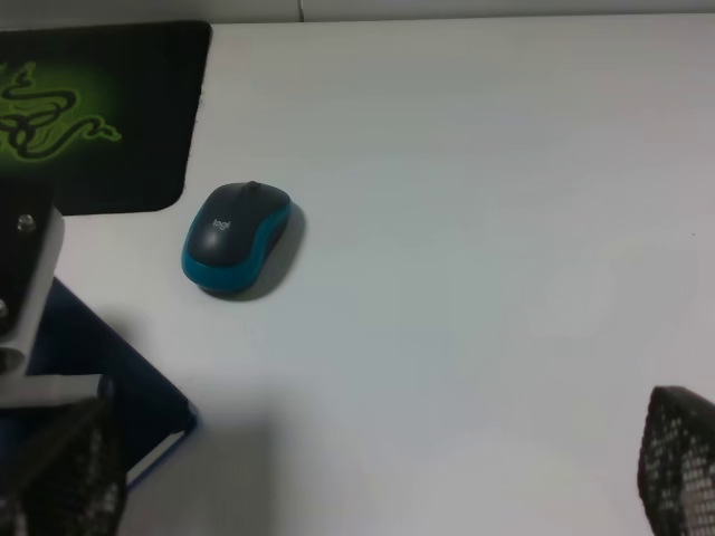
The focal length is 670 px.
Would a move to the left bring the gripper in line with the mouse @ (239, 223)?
yes
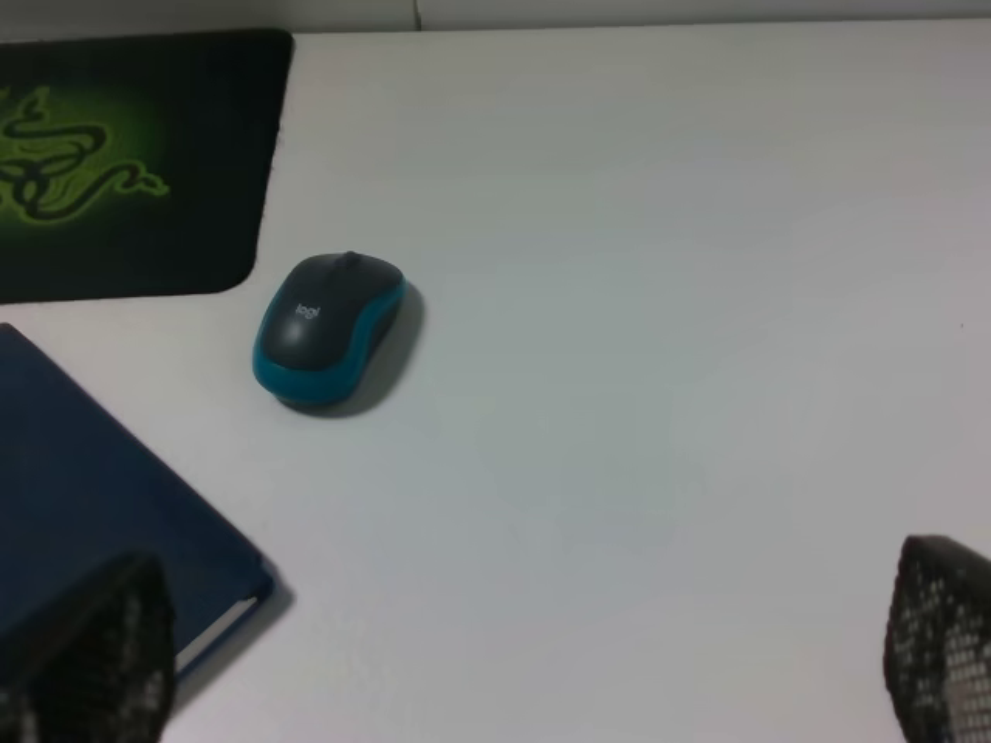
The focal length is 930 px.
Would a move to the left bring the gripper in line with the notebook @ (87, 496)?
yes
